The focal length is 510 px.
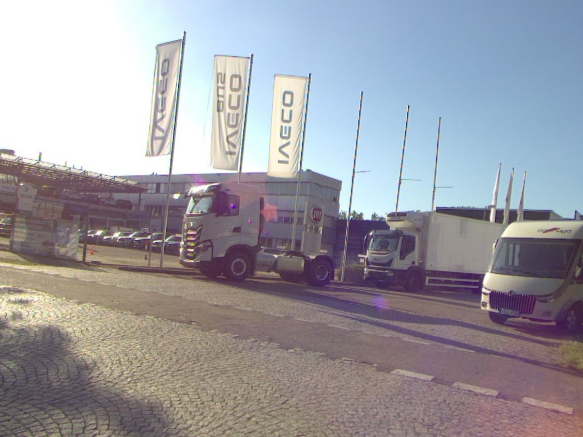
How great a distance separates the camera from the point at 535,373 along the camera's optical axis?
6873 mm

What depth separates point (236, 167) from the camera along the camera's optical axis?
22.2m

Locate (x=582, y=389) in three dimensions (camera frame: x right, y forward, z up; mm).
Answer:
(3694, 6255, -2083)

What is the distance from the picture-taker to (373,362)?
6574 millimetres

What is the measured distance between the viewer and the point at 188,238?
62.5ft

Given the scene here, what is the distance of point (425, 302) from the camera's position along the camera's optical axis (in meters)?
17.3

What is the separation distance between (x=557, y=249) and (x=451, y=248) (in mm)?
9699

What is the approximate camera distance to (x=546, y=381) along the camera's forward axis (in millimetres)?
6432

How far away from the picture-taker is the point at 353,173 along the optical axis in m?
25.1

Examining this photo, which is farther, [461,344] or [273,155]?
[273,155]

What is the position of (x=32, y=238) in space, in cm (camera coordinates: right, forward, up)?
(-1064, 2121, -81)

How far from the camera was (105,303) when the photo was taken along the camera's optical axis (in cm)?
959

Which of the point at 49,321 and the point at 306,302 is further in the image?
the point at 306,302

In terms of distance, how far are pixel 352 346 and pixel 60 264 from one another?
49.0 ft

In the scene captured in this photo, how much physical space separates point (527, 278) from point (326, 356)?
726 cm

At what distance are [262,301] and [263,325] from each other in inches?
142

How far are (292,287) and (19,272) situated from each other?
8.73m

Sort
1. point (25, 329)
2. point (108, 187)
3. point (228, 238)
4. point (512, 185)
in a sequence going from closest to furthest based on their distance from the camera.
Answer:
point (25, 329) < point (228, 238) < point (512, 185) < point (108, 187)

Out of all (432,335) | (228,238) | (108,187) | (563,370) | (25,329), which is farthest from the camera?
(108,187)

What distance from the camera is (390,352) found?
293 inches

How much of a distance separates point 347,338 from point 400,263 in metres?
15.2

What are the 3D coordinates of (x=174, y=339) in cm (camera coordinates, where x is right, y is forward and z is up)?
(-164, 705, -163)
